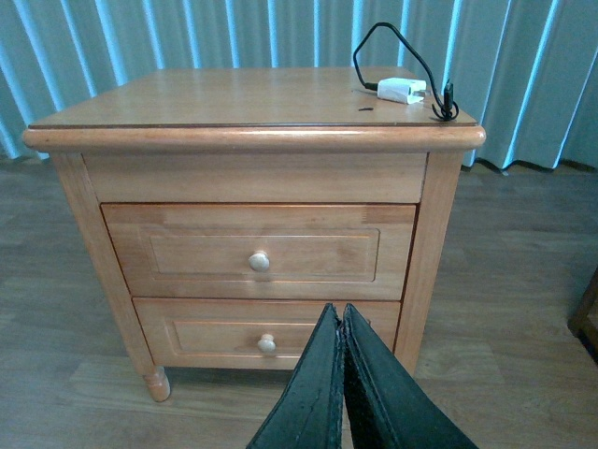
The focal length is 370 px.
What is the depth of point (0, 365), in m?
0.73
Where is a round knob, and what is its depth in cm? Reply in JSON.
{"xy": [258, 261], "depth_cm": 45.1}
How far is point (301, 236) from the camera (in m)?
0.45
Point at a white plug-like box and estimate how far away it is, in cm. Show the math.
Location: (395, 89)
Endpoints: (377, 88), (424, 93)
Apparent size = sqrt((424 - 377)^2 + (93 - 88)^2) = 47 px
True size ≈ 5.6 cm
Depth = focal length * true size / apparent size = 370 * 5.6 / 47 = 44.1 cm
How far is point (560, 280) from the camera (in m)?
0.92
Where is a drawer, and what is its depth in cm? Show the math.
Location: (177, 250)
Endpoints: (116, 251), (408, 252)
Apparent size = sqrt((408 - 116)^2 + (252 - 251)^2) = 292 px
True size ≈ 36.8 cm
Depth = focal length * true size / apparent size = 370 * 36.8 / 292 = 46.6 cm
